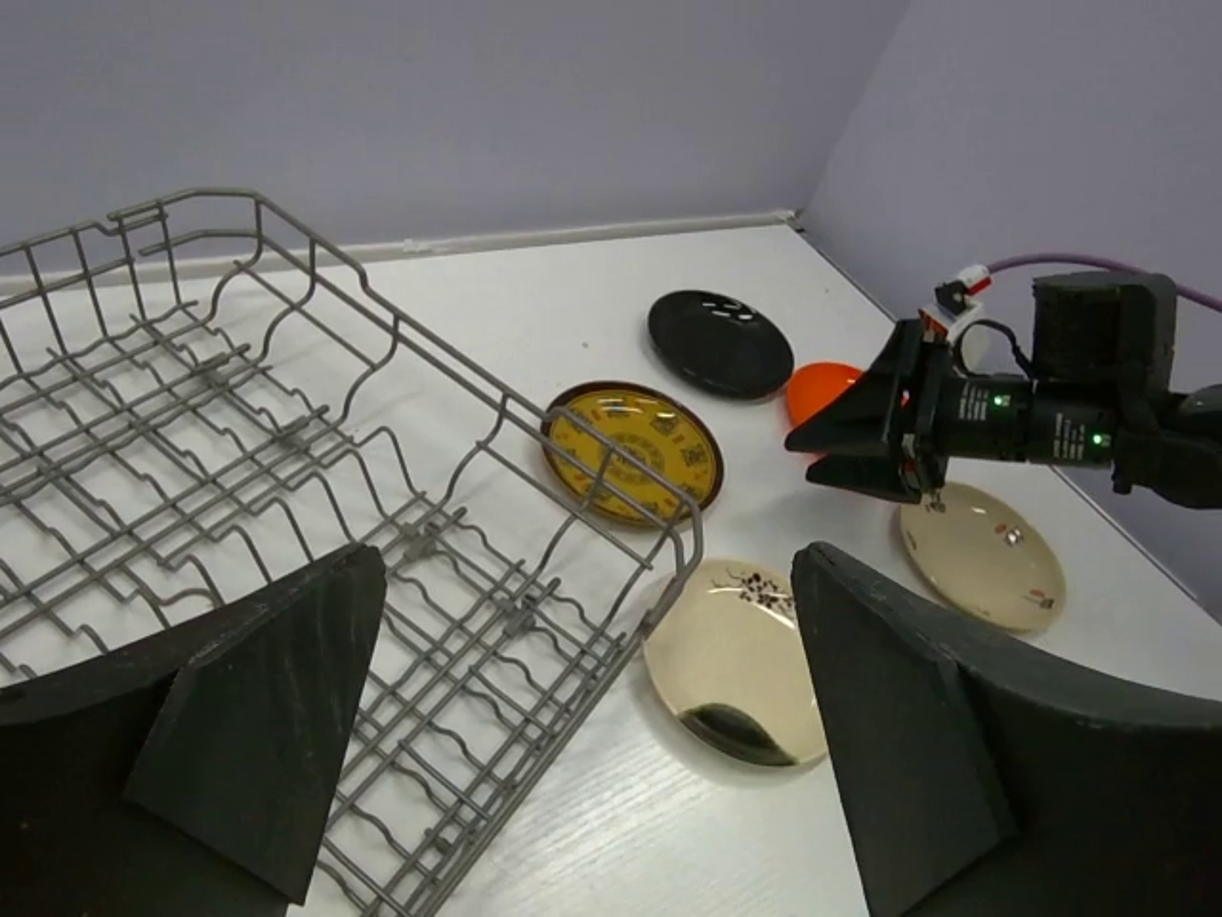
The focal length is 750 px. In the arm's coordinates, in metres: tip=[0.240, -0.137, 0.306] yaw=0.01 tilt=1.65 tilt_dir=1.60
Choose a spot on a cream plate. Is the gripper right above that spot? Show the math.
Cream plate: pixel (722, 654)
Spot straight below the gripper: (454, 890)
Gap right in the picture ≈ 0.165 m
Gap up in the picture ≈ 0.169 m
Picture right, in the arm's axes = (cos(yaw), sin(yaw)) = (cos(0.01), sin(0.01)) = (1.000, 0.010)
Picture up, in the arm's axes = (-sin(yaw), cos(yaw)) = (-0.010, 1.000)
Move = gap right × picture right + gap up × picture up = 0.165 × (1.000, 0.010) + 0.169 × (-0.010, 1.000) = (0.163, 0.171) m
Target = tip + move = (0.240, -0.137) + (0.163, 0.171) = (0.403, 0.034) m
Length of the move = √(0.163² + 0.171²) = 0.236 m
Lined up (within 0.02 m)? 0.236 ≥ 0.02, so no
